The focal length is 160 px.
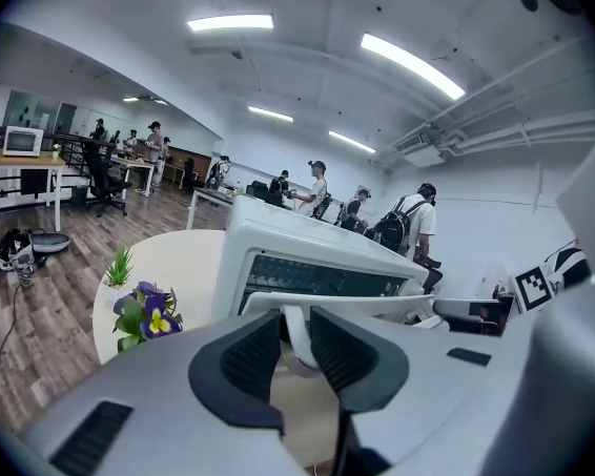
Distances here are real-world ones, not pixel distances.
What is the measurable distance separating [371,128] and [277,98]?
260.1 cm

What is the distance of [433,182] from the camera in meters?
2.692

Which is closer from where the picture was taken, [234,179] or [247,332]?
[247,332]

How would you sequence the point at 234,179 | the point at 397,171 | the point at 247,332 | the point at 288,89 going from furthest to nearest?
the point at 234,179 → the point at 397,171 → the point at 288,89 → the point at 247,332

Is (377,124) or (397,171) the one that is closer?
(377,124)

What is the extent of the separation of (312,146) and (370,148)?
73.20 inches

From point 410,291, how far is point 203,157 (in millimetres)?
5738

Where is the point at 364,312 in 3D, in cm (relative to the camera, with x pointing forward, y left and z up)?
(15.1, -7.0, -7.8)

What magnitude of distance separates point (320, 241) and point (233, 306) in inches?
4.69

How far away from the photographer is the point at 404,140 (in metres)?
2.700

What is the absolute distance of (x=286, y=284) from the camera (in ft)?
1.608

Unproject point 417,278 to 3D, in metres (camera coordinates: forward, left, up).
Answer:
(0.292, -0.259, -0.090)

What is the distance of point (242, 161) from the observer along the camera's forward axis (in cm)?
464.9

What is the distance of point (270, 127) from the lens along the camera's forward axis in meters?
4.398

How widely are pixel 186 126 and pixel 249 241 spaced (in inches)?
230.58

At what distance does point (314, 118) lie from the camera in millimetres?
3795

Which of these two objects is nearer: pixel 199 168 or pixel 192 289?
pixel 192 289

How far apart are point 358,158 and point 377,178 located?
892mm

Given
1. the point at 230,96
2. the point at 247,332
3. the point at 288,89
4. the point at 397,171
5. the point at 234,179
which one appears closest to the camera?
the point at 247,332

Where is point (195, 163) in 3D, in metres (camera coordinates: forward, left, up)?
(4.205, 3.255, 2.363)

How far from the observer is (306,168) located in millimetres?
4737

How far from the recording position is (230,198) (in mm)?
1945

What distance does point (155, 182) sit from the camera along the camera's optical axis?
10.383ft
